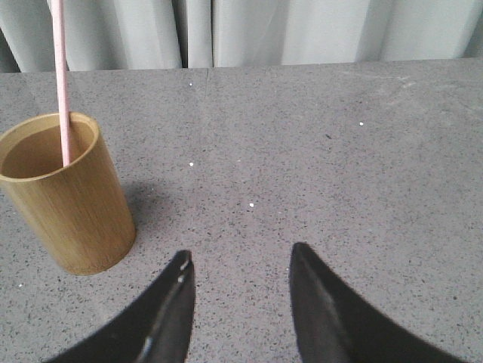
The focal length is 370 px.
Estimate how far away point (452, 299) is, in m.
0.32
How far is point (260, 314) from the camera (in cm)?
31.6
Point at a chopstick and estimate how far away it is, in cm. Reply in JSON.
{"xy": [60, 80], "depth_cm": 30.6}
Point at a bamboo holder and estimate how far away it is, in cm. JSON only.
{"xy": [63, 197], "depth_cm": 27.3}
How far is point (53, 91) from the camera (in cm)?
57.5
